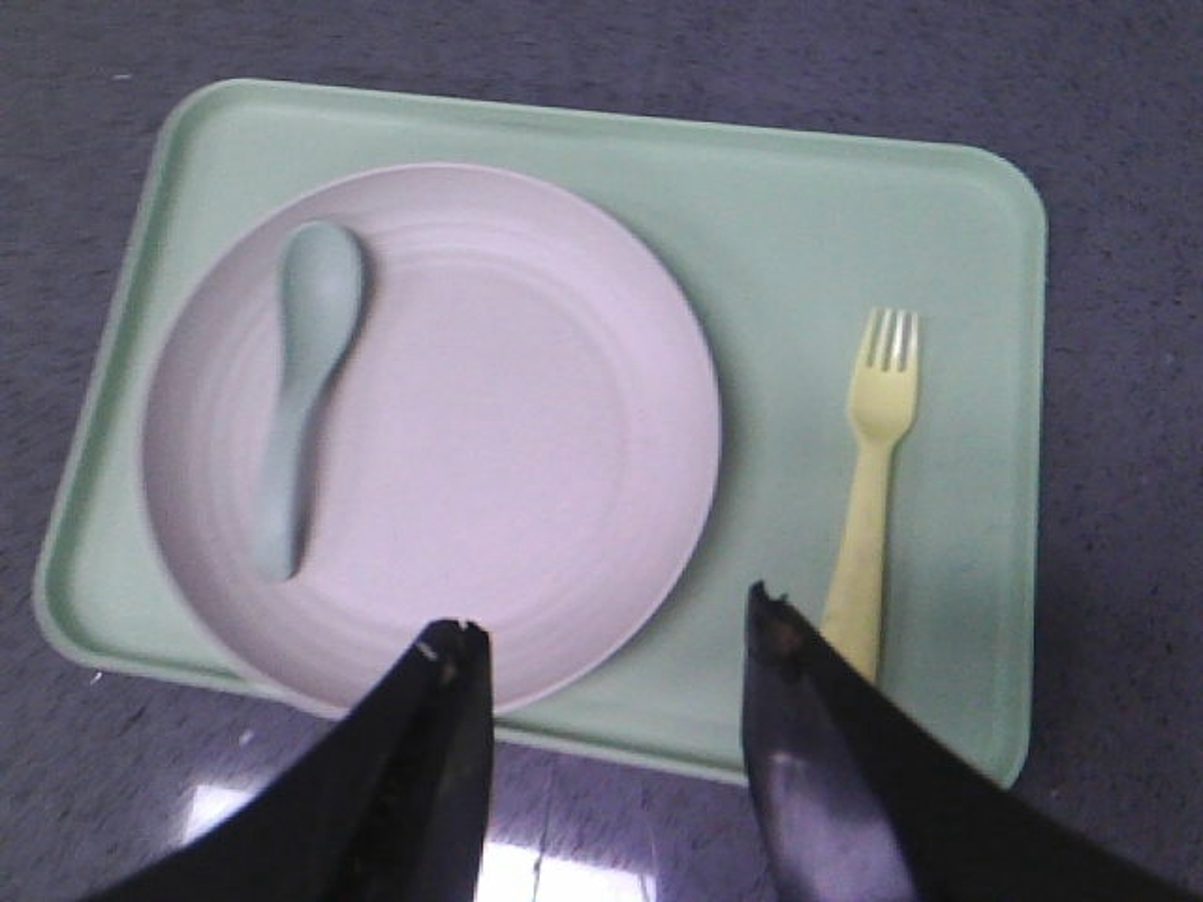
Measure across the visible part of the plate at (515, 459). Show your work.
Physical size ≈ 22.4 cm
Edges: (141, 445), (720, 431)
Size in the image = √((720 − 141)² + (445 − 431)²) = 579 px
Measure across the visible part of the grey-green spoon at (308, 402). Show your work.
Physical size ≈ 14.5 cm
Edges: (290, 575), (328, 222)
Size in the image = √((328 − 290)² + (575 − 222)²) = 355 px
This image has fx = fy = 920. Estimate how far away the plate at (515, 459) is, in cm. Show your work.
Distance = focal length × physical size ÷ size in the image = 920 × 22.4 ÷ 579 = 35.6 cm
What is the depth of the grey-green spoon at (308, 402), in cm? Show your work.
Distance = focal length × physical size ÷ size in the image = 920 × 14.5 ÷ 355 = 37.6 cm
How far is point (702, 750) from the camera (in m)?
0.337
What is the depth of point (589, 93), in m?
0.420
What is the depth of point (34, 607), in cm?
36.5
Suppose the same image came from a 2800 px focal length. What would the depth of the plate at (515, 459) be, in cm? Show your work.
Distance = focal length × physical size ÷ size in the image = 2800 × 22.4 ÷ 579 = 108.3 cm
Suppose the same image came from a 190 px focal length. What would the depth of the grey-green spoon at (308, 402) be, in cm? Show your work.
Distance = focal length × physical size ÷ size in the image = 190 × 14.5 ÷ 355 = 7.8 cm
